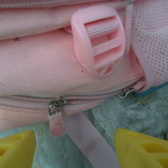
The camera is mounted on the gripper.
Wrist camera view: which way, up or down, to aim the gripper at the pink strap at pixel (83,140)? down
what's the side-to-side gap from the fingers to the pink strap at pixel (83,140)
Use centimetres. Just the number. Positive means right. +1.0
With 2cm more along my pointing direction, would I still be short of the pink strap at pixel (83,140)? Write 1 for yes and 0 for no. 1
